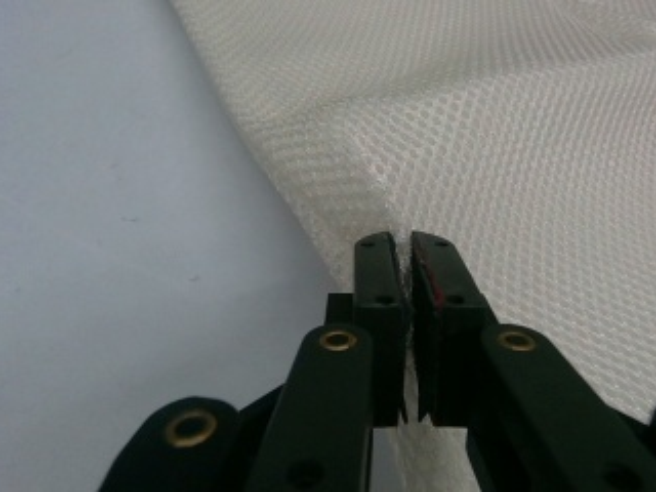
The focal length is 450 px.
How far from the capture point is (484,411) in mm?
71

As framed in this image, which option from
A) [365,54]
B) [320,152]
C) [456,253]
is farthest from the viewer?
[365,54]

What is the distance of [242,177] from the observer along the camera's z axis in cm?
16.7

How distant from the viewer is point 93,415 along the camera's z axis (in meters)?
0.127

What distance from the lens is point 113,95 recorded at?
185 mm

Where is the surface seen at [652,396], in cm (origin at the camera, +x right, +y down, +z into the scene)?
(9.2, 4.3, 11.9)

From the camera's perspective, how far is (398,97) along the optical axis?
159 mm

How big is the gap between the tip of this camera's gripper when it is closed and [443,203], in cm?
4.6

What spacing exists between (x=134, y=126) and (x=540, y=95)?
161 mm

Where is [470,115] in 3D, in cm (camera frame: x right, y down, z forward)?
(5.3, -4.9, 16.3)

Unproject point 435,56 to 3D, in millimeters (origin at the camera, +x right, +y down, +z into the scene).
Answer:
(47, -83, 192)

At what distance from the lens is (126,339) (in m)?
0.137

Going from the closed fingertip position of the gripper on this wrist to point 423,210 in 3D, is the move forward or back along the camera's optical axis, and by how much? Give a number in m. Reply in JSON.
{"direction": "forward", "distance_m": 0.030}

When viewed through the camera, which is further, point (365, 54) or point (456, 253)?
point (365, 54)

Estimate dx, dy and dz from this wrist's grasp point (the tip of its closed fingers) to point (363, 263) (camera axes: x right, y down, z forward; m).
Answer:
(-0.009, -0.004, -0.019)

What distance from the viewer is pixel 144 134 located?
0.576 ft

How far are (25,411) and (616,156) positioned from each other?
0.223 m

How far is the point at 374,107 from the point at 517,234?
0.219 ft

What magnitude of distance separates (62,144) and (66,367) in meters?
0.086

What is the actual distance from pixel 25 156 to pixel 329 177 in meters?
0.118

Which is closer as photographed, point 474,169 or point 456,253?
point 456,253

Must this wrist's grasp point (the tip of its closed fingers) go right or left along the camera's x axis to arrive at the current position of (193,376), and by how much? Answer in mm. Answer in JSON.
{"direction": "left", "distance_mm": 56}

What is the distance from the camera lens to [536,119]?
0.171 metres

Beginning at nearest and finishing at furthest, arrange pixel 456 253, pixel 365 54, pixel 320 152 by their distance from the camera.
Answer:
pixel 456 253, pixel 320 152, pixel 365 54

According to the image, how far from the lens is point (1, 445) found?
12.2 cm

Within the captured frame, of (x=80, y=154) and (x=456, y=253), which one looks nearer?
(x=456, y=253)

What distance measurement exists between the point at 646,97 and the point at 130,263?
22.0 cm
